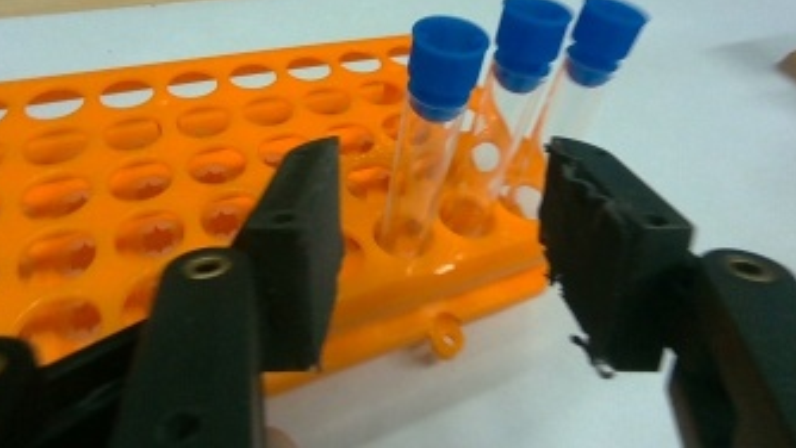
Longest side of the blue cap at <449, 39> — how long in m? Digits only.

0.023

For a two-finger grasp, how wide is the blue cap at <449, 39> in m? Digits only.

0.014

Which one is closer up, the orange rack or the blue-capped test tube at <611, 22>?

blue-capped test tube

